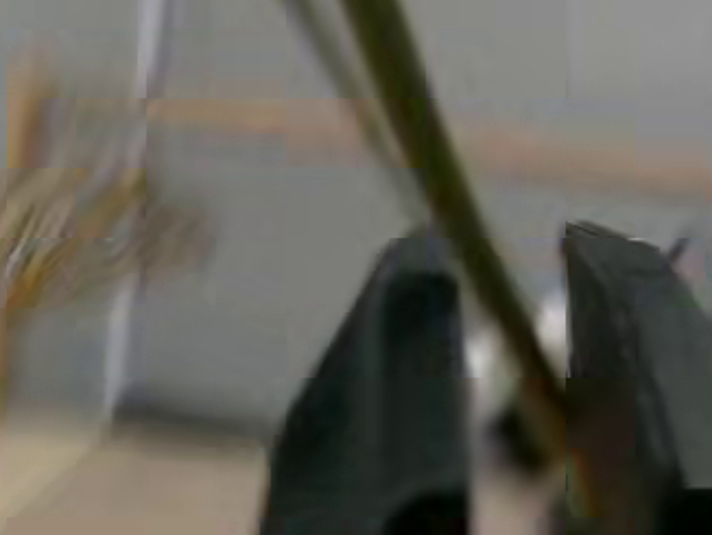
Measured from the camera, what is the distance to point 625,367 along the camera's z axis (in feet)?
0.236

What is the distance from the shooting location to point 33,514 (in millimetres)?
590

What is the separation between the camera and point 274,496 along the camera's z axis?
73 mm

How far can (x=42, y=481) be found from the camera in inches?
25.20

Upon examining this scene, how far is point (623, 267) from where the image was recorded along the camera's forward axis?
82 millimetres

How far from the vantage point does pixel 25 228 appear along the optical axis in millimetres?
708
